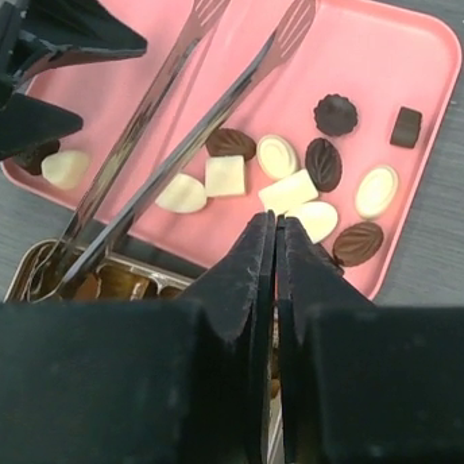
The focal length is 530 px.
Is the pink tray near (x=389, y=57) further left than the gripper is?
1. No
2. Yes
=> 1.
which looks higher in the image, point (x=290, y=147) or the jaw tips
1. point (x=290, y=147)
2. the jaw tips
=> 1.
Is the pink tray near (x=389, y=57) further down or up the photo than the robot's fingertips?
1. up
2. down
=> 1.
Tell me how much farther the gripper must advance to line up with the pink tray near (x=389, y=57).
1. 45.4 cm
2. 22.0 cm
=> 2.
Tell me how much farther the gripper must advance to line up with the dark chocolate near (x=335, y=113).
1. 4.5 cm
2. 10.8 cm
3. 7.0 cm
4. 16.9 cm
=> 4.
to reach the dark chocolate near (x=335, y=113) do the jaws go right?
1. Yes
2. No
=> 1.
